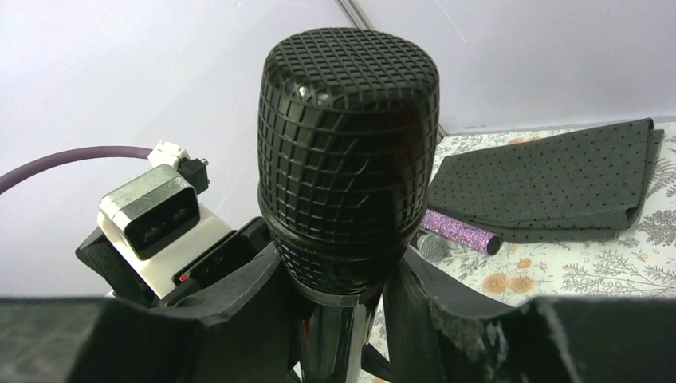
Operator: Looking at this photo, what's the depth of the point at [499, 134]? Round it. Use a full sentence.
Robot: The point at [499, 134] sits 82 centimetres from the camera.
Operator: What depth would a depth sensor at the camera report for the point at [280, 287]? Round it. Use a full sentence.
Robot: The image puts the point at [280, 287] at a depth of 10 centimetres.
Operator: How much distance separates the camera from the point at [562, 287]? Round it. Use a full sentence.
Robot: The point at [562, 287] appears at a camera distance of 48 centimetres.
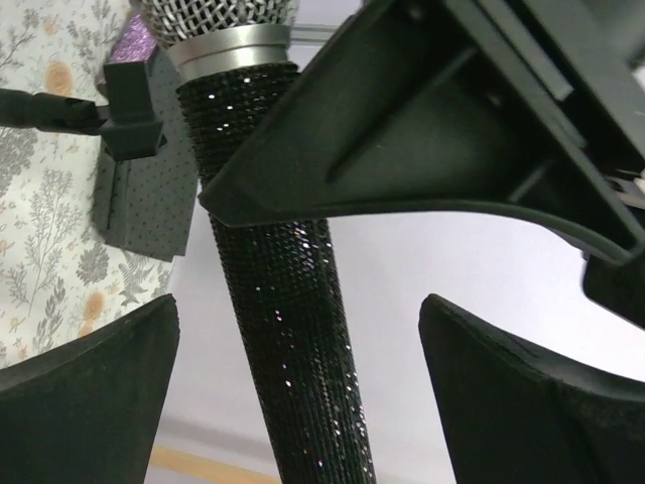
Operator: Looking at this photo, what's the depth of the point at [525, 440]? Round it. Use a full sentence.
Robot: The point at [525, 440] sits 8 centimetres from the camera.
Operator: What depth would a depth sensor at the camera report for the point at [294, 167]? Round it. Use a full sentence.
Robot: The image puts the point at [294, 167] at a depth of 12 centimetres.
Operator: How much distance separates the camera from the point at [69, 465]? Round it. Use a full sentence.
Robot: The point at [69, 465] appears at a camera distance of 8 centimetres.
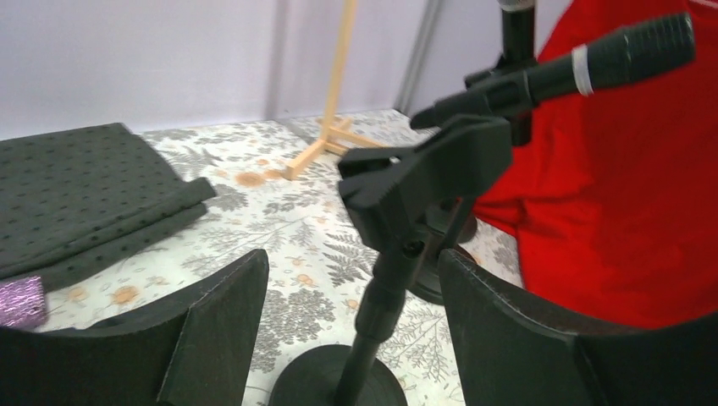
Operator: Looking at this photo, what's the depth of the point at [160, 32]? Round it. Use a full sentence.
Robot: The point at [160, 32] sits 53 centimetres from the camera.
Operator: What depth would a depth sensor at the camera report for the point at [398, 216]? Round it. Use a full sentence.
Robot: The image puts the point at [398, 216] at a depth of 15 centimetres.
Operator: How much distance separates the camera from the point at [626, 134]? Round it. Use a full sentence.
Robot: The point at [626, 134] appears at a camera distance of 53 centimetres.
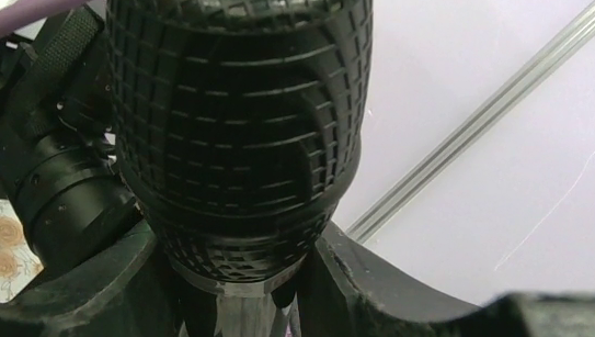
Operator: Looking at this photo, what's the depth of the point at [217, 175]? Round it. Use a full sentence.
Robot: The point at [217, 175] sits 8 centimetres from the camera.
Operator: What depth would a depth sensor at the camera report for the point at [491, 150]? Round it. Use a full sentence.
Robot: The image puts the point at [491, 150] at a depth of 90 centimetres.
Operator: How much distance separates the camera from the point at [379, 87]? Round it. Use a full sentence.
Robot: The point at [379, 87] appears at a camera distance of 83 centimetres.
